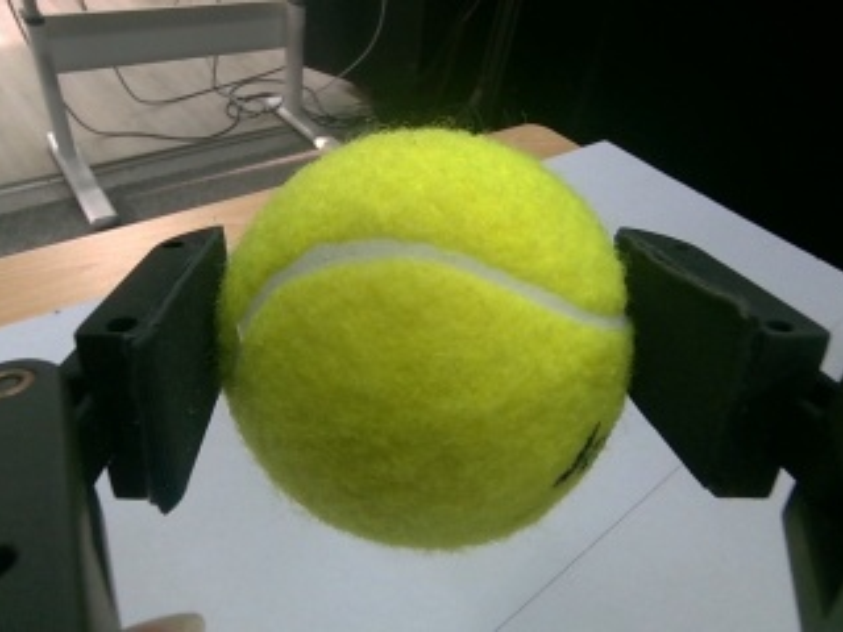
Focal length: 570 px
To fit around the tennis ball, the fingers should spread 7 centimeters.
